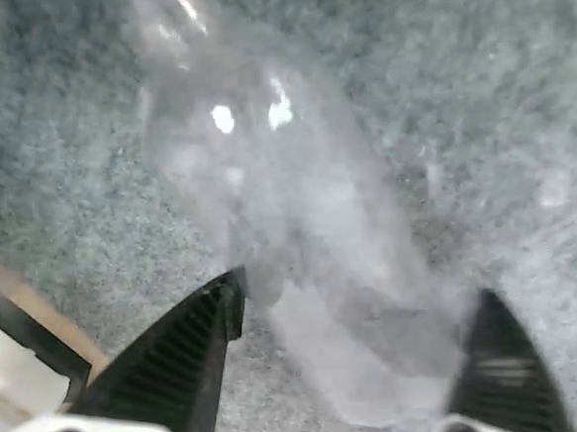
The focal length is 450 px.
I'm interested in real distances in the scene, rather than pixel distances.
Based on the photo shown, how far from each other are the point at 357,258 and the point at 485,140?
4.8 cm

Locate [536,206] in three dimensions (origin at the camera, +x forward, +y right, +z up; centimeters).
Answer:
(12.2, 6.8, 0.3)

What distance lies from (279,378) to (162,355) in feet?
0.239

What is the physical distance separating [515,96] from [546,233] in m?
0.042

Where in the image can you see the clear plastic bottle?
[266, 174]

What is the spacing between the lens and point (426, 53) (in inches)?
4.14

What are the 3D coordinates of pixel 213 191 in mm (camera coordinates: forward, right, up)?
(126, -21, 7)

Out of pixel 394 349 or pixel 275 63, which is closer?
pixel 275 63

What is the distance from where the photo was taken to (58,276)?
144 mm

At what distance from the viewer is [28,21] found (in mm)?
107

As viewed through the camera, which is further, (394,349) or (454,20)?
(394,349)

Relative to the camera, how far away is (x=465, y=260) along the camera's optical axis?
5.17 inches

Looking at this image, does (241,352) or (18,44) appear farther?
(241,352)

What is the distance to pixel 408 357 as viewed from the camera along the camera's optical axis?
151 millimetres

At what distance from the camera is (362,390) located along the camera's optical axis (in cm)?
16.0

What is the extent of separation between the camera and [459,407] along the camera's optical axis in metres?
0.082

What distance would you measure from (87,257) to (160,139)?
4.8 centimetres

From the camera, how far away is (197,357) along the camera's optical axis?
99 millimetres
